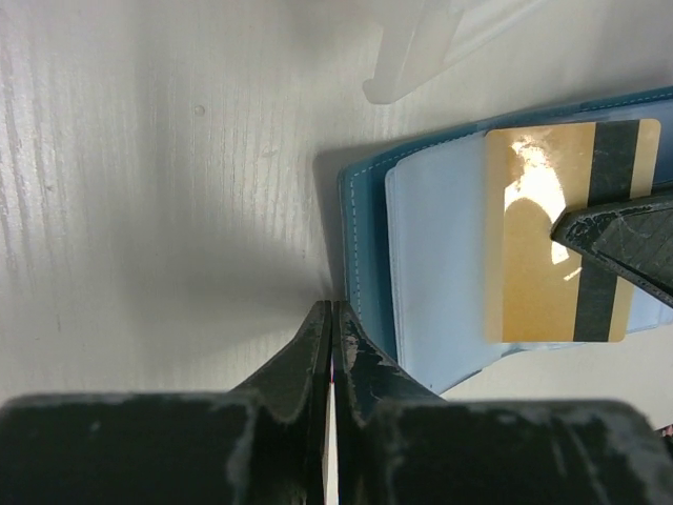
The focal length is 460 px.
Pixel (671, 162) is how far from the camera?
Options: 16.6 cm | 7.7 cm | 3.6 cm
16.6 cm
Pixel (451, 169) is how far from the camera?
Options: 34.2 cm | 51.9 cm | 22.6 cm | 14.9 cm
14.9 cm
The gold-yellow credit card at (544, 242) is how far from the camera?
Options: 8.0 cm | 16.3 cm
16.3 cm
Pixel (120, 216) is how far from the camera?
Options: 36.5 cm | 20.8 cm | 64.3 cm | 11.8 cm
11.8 cm
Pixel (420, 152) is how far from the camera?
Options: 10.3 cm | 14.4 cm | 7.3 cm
14.4 cm
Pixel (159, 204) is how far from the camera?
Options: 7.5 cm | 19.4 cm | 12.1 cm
12.1 cm
